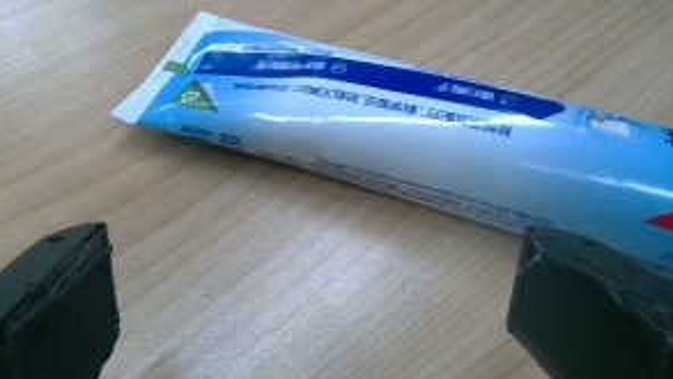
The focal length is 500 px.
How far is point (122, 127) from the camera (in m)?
0.164
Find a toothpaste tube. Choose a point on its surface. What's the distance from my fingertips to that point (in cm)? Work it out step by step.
Where the fingertips would meet: pixel (327, 266), depth ≈ 11.2 cm
Toothpaste tube: pixel (513, 159), depth ≈ 12.8 cm
Ahead = object depth − fingertip depth = 12.8 − 11.2 = 1.6 cm
Right of the fingertips ≈ 4.9 cm
Down from the fingertips ≈ -2.7 cm
Straight-line distance = √(ahead² + right² + down²) = √(1.6² + 4.9² + (-2.7)²) = 5.8 cm
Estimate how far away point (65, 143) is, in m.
0.160
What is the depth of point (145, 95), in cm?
15.8
